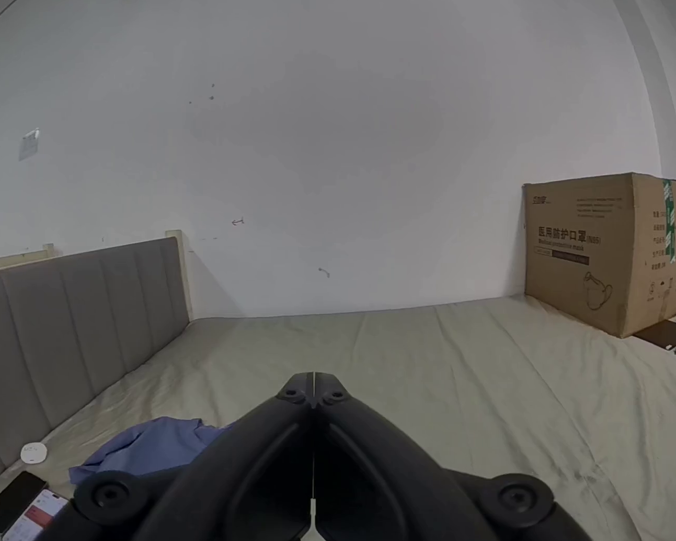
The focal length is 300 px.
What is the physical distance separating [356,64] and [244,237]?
86.1 centimetres

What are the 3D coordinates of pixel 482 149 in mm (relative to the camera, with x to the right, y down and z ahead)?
(628, -504, 1114)

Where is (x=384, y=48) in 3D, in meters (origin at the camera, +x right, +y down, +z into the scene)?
(0.216, -0.933, 1.017)

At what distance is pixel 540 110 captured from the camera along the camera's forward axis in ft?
3.508

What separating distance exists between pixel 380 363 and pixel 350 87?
102.9 cm

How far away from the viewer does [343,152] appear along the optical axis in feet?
3.631

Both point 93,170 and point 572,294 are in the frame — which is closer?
point 572,294

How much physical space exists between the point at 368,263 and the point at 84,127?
1.574 meters

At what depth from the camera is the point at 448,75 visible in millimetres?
1043

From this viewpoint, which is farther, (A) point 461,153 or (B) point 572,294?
(A) point 461,153

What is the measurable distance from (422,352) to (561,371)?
0.380 metres

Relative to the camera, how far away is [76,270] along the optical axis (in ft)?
1.727

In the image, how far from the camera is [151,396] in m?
0.579

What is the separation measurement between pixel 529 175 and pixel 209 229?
144.0 cm

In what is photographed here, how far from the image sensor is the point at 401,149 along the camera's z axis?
110.9 centimetres

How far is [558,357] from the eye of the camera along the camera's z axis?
2.095 feet

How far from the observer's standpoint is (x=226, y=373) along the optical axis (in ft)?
2.370

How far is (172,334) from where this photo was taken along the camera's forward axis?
972 millimetres

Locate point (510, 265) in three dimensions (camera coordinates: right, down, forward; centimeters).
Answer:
(78.2, -1.2, 121.4)

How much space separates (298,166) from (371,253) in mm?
453

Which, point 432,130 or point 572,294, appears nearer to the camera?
point 572,294
